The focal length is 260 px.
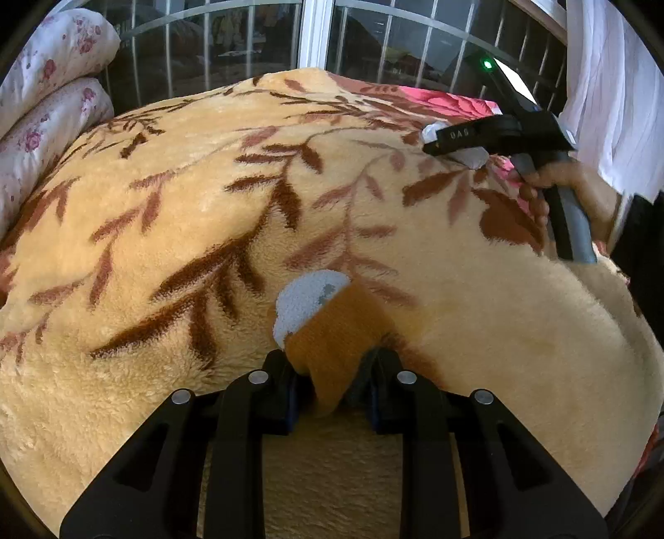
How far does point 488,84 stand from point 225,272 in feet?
0.862

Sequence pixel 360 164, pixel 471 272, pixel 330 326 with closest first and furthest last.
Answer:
pixel 330 326, pixel 471 272, pixel 360 164

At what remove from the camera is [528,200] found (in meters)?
0.190

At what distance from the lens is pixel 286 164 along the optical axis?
19.0 centimetres

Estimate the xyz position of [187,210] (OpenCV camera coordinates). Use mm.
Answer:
(-97, -39, 146)

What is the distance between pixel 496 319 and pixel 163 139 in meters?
0.357

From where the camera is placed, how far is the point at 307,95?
339mm

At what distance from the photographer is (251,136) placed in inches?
8.75

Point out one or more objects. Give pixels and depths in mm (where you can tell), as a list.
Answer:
- white curtain (613,83)
- plush tan leaf-patterned blanket (165,216): 142 mm
- barred window (315,37)

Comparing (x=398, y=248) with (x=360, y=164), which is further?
(x=360, y=164)

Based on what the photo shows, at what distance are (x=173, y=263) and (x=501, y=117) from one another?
26.1 cm

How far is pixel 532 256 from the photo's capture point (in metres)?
0.179

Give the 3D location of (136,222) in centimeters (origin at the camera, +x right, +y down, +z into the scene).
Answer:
(-13.6, -3.3, 13.6)

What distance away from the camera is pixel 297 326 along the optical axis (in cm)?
8.3

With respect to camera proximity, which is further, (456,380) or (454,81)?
(454,81)

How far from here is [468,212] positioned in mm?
198

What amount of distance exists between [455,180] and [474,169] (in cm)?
5.4

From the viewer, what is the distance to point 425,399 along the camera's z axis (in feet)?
0.217
